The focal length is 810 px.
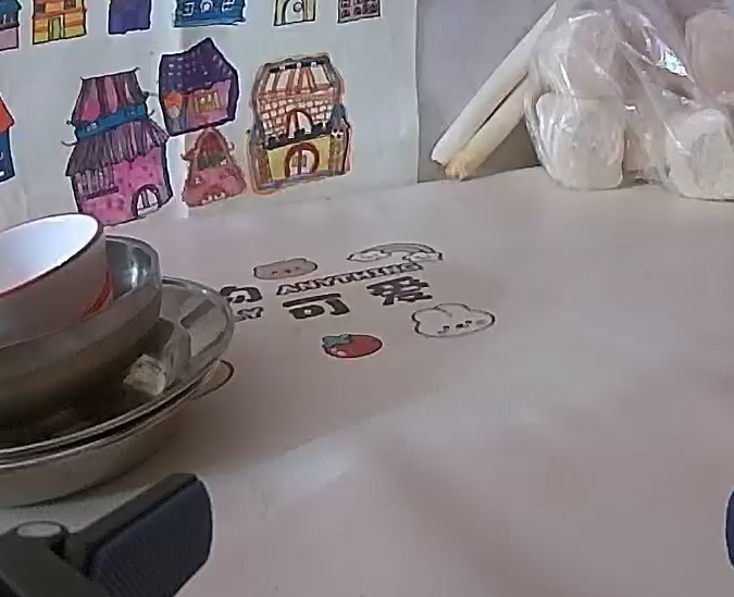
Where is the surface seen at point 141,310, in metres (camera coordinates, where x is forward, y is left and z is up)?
(0.290, 0.083, -0.005)

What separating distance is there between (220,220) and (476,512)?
1.288 feet

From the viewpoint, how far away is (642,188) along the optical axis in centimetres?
61.2

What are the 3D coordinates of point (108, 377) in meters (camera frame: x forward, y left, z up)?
(0.284, 0.095, -0.029)

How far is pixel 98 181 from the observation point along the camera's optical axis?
57.4cm

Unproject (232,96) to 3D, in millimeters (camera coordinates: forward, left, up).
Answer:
(590, 104, 151)

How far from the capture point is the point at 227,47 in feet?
1.89

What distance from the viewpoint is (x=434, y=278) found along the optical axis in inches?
17.87

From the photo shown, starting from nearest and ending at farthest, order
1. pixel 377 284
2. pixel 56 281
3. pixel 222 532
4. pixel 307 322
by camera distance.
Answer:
pixel 222 532 < pixel 56 281 < pixel 307 322 < pixel 377 284

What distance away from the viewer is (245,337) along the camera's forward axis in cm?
39.8

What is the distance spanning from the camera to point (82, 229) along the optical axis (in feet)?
1.02

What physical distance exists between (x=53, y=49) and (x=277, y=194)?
0.21m

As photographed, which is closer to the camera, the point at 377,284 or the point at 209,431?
the point at 209,431

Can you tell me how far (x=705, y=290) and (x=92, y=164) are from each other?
1.405ft

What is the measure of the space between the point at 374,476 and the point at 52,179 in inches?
15.77

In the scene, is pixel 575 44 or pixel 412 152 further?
pixel 412 152

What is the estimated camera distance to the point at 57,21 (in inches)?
20.68

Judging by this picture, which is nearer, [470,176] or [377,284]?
[377,284]

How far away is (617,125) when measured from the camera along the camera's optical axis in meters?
0.59

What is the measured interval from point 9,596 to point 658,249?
18.11 inches

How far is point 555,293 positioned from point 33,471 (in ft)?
0.92

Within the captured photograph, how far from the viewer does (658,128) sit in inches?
22.49

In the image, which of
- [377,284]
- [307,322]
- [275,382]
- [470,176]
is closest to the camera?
[275,382]
